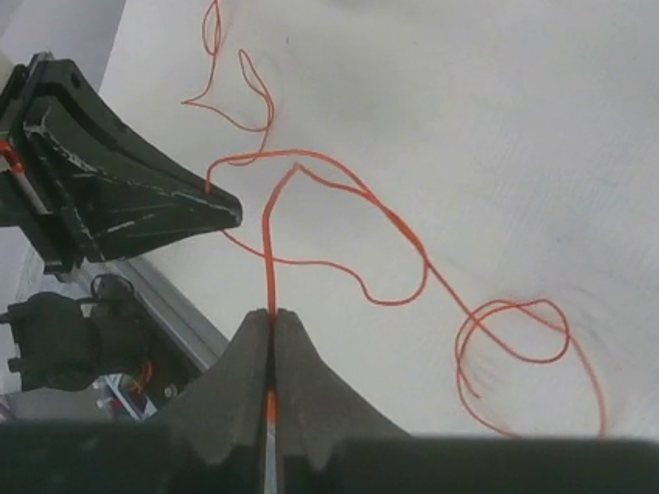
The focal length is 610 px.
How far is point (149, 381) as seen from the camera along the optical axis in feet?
2.071

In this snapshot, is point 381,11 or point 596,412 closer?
point 596,412

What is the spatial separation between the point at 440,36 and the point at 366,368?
25.0cm

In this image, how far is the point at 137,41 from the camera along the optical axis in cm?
68.6

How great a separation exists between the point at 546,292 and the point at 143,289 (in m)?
0.433

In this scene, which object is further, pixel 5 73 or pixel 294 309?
pixel 294 309

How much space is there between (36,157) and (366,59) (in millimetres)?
291

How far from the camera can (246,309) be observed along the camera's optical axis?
0.555 m

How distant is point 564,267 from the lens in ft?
1.251

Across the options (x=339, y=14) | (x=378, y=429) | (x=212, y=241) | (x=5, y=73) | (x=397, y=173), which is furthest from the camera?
(x=212, y=241)

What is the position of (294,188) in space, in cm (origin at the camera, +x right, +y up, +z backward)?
(-3.1, 5.0, -52.1)

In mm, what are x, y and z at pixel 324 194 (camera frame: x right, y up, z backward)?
(-5, 43, -501)

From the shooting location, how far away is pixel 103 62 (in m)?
0.780

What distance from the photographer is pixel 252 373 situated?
96mm

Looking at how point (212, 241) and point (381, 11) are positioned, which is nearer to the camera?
point (381, 11)

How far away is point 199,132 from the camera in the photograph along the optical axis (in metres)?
0.607

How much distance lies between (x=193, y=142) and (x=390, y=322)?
0.958 ft

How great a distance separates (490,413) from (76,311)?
15.17 inches

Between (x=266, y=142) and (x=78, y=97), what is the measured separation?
0.916 feet

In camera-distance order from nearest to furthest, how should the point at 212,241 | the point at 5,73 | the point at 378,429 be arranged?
the point at 378,429 → the point at 5,73 → the point at 212,241

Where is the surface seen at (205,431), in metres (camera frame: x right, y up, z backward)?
(-0.015, -0.022, -0.073)

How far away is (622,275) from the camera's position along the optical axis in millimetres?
362

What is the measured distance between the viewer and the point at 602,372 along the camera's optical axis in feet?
1.203
